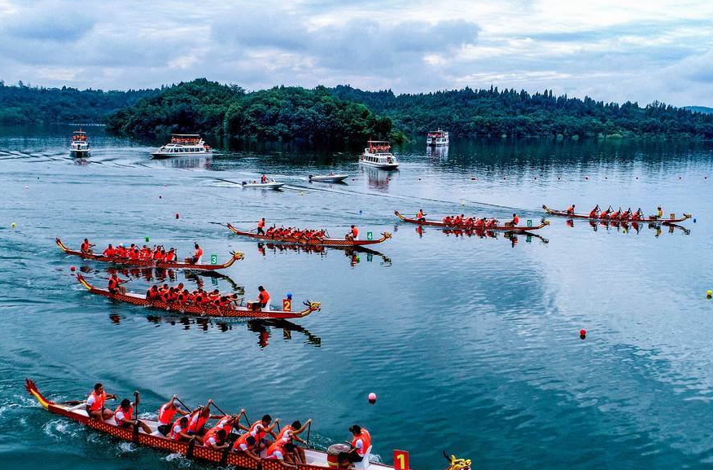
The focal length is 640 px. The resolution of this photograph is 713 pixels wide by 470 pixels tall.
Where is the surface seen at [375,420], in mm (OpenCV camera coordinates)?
(789, 7629, 25900)

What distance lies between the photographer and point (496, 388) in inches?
1135

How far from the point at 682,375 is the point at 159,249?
34.9 metres

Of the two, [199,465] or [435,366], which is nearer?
[199,465]

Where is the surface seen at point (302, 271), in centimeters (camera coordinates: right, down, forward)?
(-399, 272, 4704)

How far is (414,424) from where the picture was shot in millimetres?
25628

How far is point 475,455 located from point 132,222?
49.8m

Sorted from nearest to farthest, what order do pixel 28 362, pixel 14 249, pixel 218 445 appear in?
pixel 218 445, pixel 28 362, pixel 14 249

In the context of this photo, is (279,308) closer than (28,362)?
No

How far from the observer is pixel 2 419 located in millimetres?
24966

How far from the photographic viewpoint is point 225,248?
176ft

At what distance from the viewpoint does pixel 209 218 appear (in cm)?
6730

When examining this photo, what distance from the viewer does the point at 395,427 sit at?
25.5m

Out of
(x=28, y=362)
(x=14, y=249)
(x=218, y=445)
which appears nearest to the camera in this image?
(x=218, y=445)

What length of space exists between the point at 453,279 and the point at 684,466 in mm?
23657

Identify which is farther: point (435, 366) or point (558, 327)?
point (558, 327)

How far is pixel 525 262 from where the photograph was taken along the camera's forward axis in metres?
51.3

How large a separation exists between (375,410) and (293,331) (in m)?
9.91

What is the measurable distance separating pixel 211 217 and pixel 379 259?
24333 millimetres

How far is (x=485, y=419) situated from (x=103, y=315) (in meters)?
22.3

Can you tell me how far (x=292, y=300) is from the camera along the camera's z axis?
40.0 m

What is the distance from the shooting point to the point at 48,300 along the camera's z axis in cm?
3829

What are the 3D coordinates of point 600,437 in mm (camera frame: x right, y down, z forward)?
(9758, 8081, 25018)
